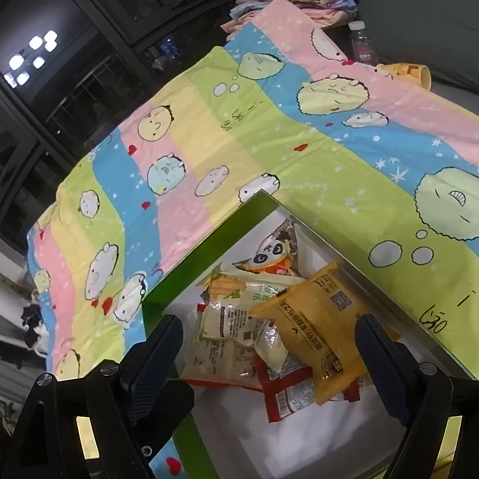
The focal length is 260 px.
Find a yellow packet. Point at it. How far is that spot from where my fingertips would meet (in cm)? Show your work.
Where the fingertips would meet: at (272, 318), depth ≈ 12.9 cm
Yellow packet: at (315, 324), depth ≈ 16.2 cm
Ahead = object depth - fingertip depth = 16.2 - 12.9 = 3.3 cm
Right of the fingertips ≈ 2.9 cm
Down from the fingertips ≈ 1.4 cm
Distance = √(ahead² + right² + down²) = √(3.3² + 2.9² + 1.4²) = 4.6 cm
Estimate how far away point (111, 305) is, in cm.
43.9
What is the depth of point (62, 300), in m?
0.56
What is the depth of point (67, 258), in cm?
57.4
